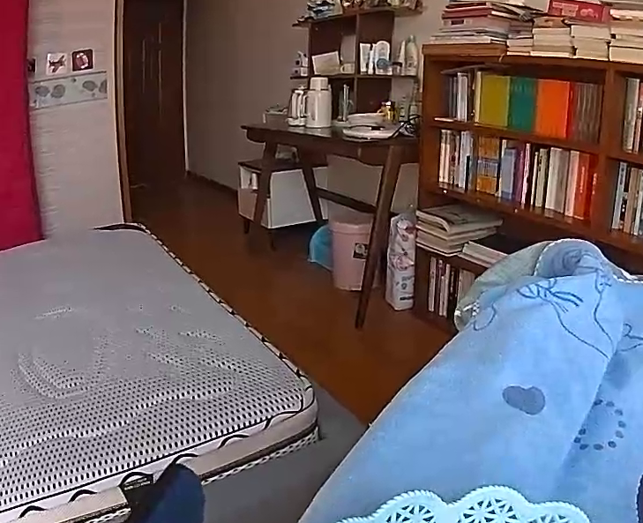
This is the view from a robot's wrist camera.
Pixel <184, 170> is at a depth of 5.577 meters.
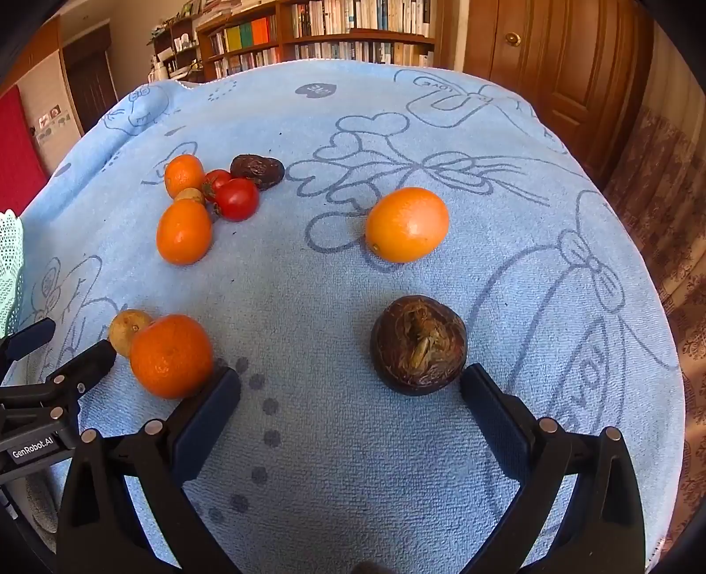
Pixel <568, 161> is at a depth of 0.229 meters.
